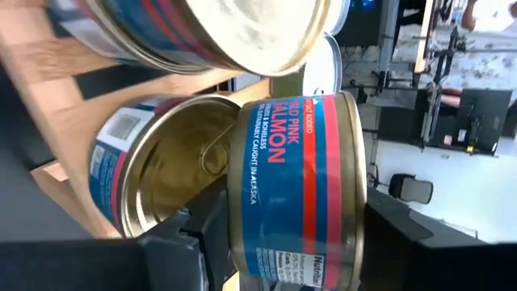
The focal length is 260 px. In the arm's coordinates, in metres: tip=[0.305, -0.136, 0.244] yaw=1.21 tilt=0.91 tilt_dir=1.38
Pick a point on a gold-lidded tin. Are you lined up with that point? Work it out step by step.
Gold-lidded tin: at (174, 162)
Going straight down, the gripper lands at: (163, 156)
Gap right in the image ≈ -0.022 m, ignoring height (the point only appears right of the landing spot because of the viewpoint)
Gap up in the image ≈ 0.010 m, ignoring height (the point only appears below the landing spot because of the viewpoint)
Image right, in the arm's axes = (cos(yaw), sin(yaw)) = (cos(1.21), sin(1.21)) = (0.353, 0.936)
Image up, in the arm's axes = (-sin(yaw), cos(yaw)) = (-0.936, 0.353)
Move = gap right × image right + gap up × image up = -0.022 × (0.353, 0.936) + 0.010 × (-0.936, 0.353) = (-0.017, -0.017) m
Goal = tip + move = (0.305, -0.136) + (-0.017, -0.017) = (0.288, -0.153) m
Distance to move = √((-0.017)² + (-0.017)²) = 0.024 m
Lined up (within 0.02 m)? 0.024 ≥ 0.02, so no
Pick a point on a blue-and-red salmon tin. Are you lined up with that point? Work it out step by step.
Blue-and-red salmon tin: at (299, 162)
Going straight down, the gripper lands at: (163, 156)
Gap right in the image ≈ -0.014 m, ignoring height (the point only appears right of the landing spot because of the viewpoint)
Gap up in the image ≈ 0.018 m, ignoring height (the point only appears below the landing spot because of the viewpoint)
Image right, in the arm's axes = (cos(yaw), sin(yaw)) = (cos(1.21), sin(1.21)) = (0.353, 0.936)
Image up, in the arm's axes = (-sin(yaw), cos(yaw)) = (-0.936, 0.353)
Move = gap right × image right + gap up × image up = -0.014 × (0.353, 0.936) + 0.018 × (-0.936, 0.353) = (-0.022, -0.007) m
Goal = tip + move = (0.305, -0.136) + (-0.022, -0.007) = (0.283, -0.143) m
Distance to move = √((-0.022)² + (-0.007)²) = 0.023 m
Lined up (within 0.02 m)? 0.023 ≥ 0.02, so no
